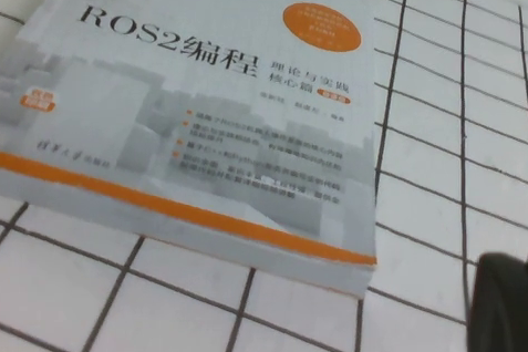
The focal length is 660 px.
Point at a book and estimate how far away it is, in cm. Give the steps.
Pixel: (183, 99)
Edge pixels: (18, 34), (373, 140)
Size in pixels = sqrt((373 - 18)**2 + (140 - 34)**2) = 370 px
Physical size ~ 18.8 cm
Depth = focal length * physical size / size in pixels = 660 * 18.8 / 370 = 33.5 cm
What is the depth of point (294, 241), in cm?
28.1
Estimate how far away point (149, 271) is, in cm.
27.0
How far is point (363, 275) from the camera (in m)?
0.282
